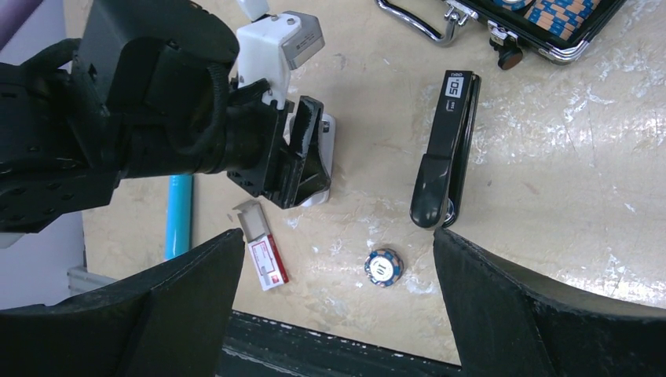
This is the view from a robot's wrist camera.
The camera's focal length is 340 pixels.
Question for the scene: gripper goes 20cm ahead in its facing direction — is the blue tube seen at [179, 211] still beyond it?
Yep

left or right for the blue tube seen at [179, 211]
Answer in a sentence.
For alignment with the blue tube seen at [179, 211], the direction of travel is left.

